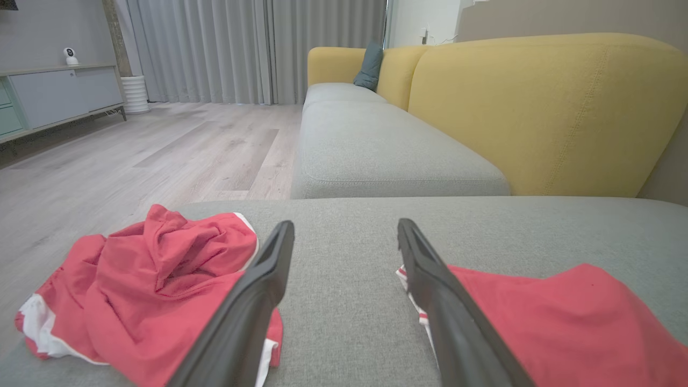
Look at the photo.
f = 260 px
| the spot at (x=410, y=305) range from camera | 0.248 m |
| the teal cushion at (x=369, y=67) camera distance | 2.264 m |
| the spot at (x=420, y=142)-to-spot at (x=177, y=58) depth gap | 2.380 m |
